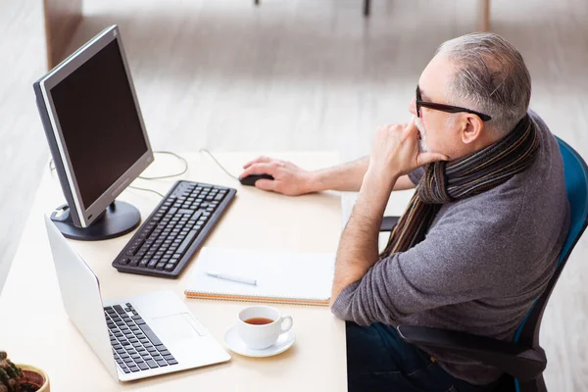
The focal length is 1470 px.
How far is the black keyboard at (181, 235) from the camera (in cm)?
371.8
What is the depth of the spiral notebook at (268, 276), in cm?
353.4
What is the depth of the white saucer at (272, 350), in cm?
327.9
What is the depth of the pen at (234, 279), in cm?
351.2
